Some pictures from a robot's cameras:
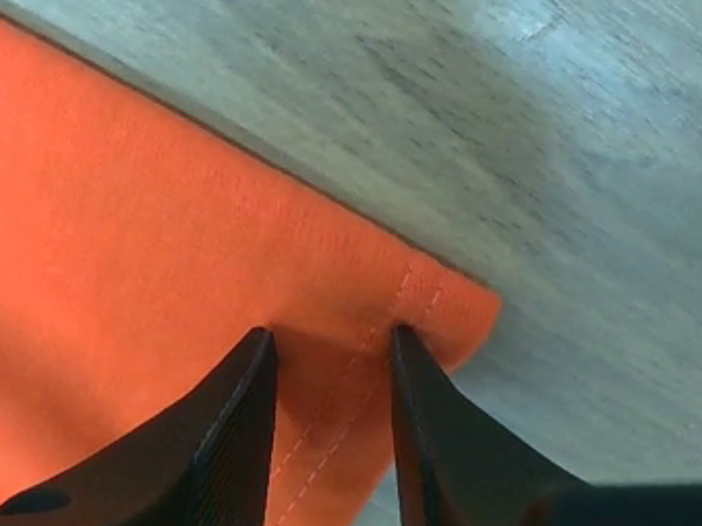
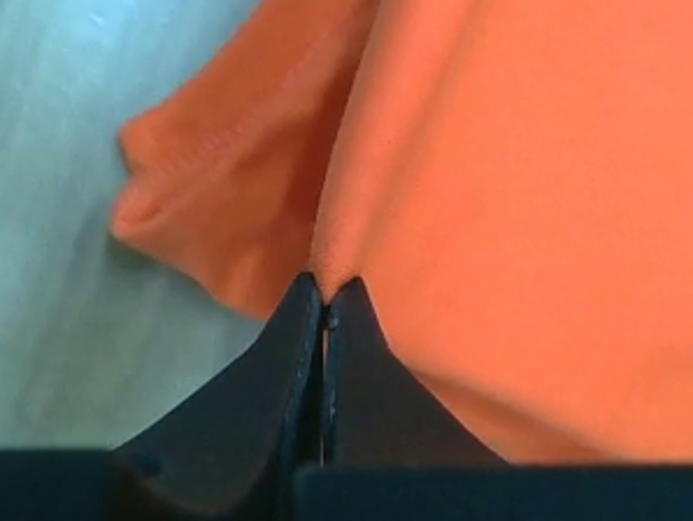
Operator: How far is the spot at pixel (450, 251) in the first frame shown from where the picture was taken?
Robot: Approximately 14.8 cm.
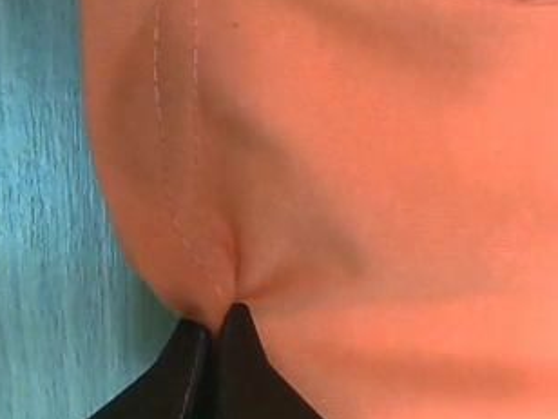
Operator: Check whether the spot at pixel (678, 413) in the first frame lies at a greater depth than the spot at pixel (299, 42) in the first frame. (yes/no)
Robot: Yes.
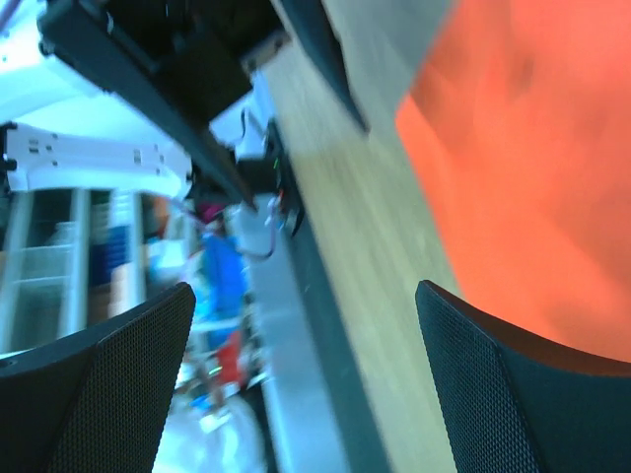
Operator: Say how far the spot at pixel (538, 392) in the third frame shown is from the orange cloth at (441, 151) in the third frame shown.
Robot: Approximately 6.1 cm.
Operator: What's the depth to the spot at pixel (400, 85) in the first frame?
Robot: Approximately 13.8 cm.
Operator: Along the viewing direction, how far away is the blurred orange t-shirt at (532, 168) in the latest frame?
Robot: Approximately 18.2 cm.
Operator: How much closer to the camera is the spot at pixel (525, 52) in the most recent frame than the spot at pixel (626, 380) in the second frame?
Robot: 6.4 cm.
